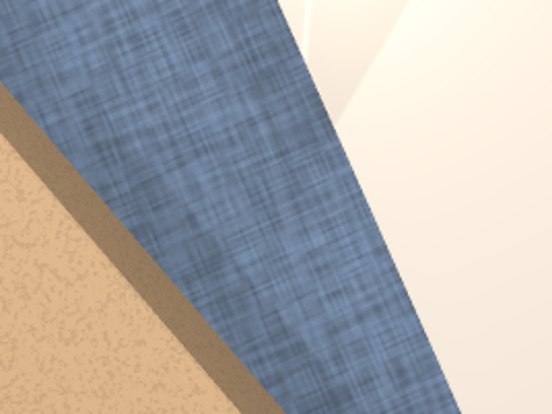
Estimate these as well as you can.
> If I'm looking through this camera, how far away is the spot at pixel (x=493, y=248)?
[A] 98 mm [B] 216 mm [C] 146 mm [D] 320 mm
[B] 216 mm
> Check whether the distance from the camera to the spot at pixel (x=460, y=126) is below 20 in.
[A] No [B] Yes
[B] Yes
